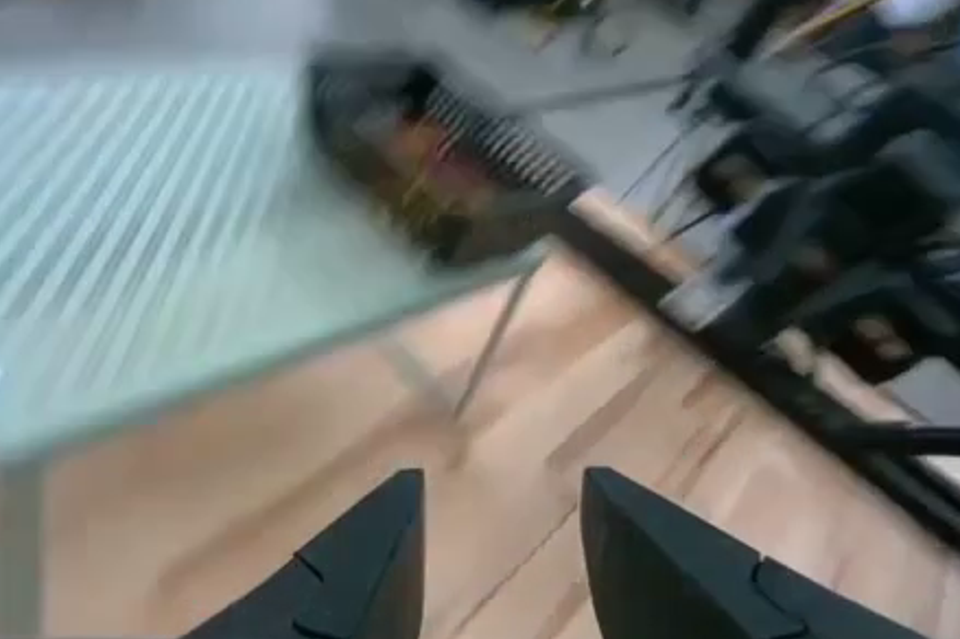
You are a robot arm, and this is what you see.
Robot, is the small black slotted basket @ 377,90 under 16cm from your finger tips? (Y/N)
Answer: N
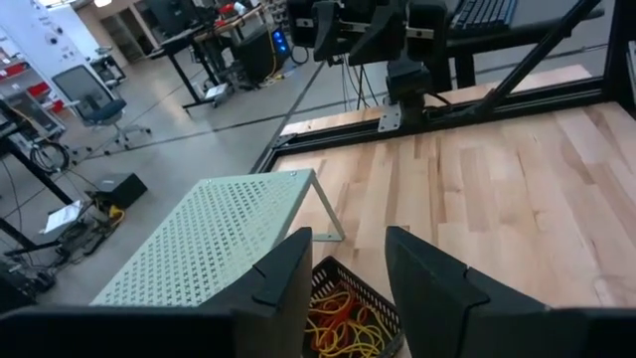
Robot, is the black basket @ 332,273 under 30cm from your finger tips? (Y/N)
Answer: N
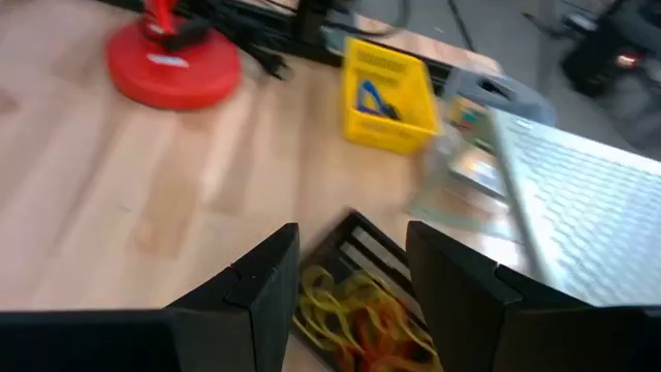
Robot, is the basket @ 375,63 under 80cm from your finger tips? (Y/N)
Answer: Y
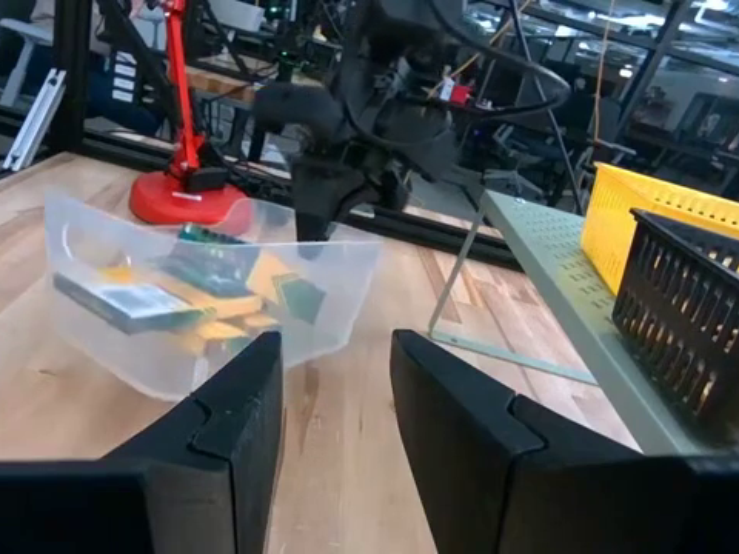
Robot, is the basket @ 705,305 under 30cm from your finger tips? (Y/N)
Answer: Y
